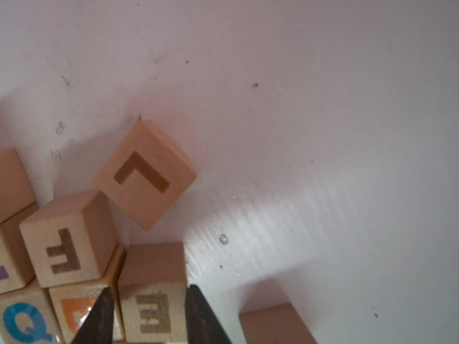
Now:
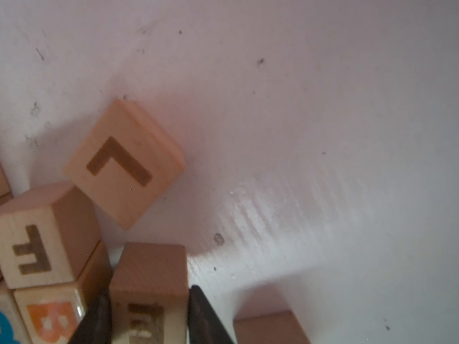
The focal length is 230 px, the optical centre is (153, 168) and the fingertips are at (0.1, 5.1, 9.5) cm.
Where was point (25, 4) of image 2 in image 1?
[52, 39]
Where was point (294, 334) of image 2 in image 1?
[295, 324]
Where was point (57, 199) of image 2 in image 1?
[86, 205]
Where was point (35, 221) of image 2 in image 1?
[67, 225]
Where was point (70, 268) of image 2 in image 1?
[97, 266]
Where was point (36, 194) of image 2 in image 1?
[63, 203]
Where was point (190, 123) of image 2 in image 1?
[197, 138]
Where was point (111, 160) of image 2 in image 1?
[134, 171]
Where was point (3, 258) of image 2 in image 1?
[37, 259]
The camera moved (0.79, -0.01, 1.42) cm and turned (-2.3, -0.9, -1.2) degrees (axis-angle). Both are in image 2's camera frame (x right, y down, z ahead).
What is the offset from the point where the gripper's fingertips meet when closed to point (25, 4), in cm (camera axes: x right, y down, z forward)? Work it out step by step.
Match in image 1: (52, 39)
Lens distortion: small
Without the rotation = (52, 39) rotated by (2.3, 0.9, 1.2) degrees = (57, 25)
Disparity in x = 57 − 25 = 32 px
Pixels from centre = 57 − 153 = -96 px
Depth = (focal length × move right − pixels from centre × move ahead) / disparity = (230 × 0.79 − (-96) × 1.42) / 32 = (181.7 − (-136.32)) / 32 = 318.02 / 32 = 9.9 cm
Right of the camera ≈ -5.5 cm
Down from the camera ≈ -6.6 cm
From the fingertips = (right, down, depth) − fingertips = (-5.5, -6.6, 9.9) − (0.1, 5.1, 9.5) = (-5.6, -11.7, 0.4) cm
Would closing now pinch that exact spot? no
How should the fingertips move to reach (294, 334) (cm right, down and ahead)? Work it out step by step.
Match in image 1: (295, 324)
Lens distortion: small
Without the rotation = (295, 324) rotated by (2.3, 0.9, 1.2) degrees = (293, 315)
Disparity in y = 315 − 334 = -19 px
Pixels from centre = 315 − 168 = 147 px
Depth = (focal length × move down − pixels from centre × move ahead) / disparity = (230 × (-0.01) − 147 × 1.42) / (-19) = (-2.3 − 208.74) / (-19) = -211.04 / (-19) = 11.1 cm
Right of the camera ≈ 6.9 cm
Down from the camera ≈ 7.5 cm
From the fingertips = (right, down, depth) − fingertips = (6.9, 7.5, 11.1) − (0.1, 5.1, 9.5) = (6.8, 2.4, 1.6) cm
Would closing now pinch that exact spot? no
